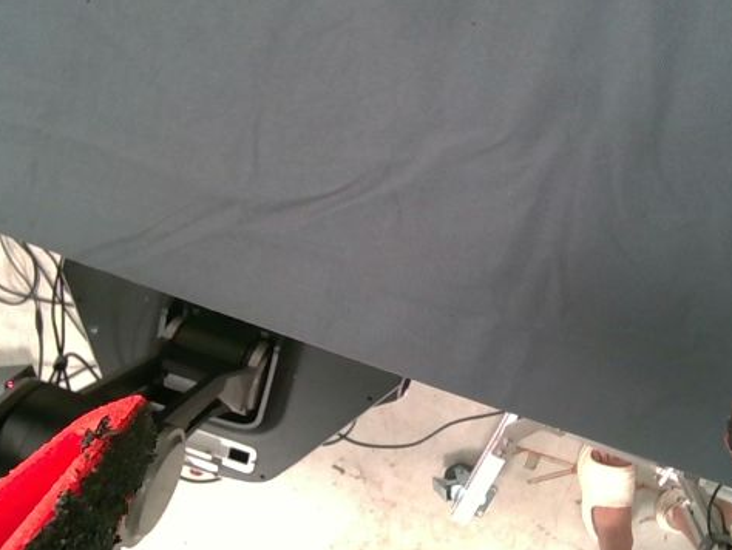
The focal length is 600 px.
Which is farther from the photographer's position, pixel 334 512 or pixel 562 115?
pixel 334 512

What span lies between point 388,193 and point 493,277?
7.2 centimetres

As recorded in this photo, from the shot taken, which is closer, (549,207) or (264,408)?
(549,207)

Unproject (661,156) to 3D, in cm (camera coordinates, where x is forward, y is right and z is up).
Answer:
(28.9, 14.9, 5.9)

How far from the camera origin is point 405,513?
1424 mm

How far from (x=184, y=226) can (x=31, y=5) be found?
13.4cm

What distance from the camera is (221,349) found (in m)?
0.958

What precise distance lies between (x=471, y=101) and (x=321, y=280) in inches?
4.94

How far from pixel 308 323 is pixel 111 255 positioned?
120 mm

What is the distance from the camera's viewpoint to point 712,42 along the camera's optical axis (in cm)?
26.9

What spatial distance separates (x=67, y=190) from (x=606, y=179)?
11.52 inches

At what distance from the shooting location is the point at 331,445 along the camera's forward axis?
1.403m

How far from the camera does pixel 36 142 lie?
12.98 inches

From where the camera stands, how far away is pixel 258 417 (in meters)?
1.030

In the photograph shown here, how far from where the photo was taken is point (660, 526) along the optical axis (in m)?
1.304

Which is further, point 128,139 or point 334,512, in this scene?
point 334,512

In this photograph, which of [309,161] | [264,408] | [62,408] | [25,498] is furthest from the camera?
[264,408]

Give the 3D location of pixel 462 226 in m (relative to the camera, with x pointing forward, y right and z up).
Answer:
(0.313, 0.051, 0.026)

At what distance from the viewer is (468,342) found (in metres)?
0.334

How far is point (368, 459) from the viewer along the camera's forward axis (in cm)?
139.7

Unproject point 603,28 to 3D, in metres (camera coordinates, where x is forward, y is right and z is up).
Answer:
(0.274, 0.113, 0.118)

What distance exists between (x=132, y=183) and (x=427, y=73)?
6.72 inches

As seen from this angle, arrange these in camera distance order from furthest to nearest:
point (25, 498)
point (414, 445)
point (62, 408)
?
1. point (414, 445)
2. point (62, 408)
3. point (25, 498)
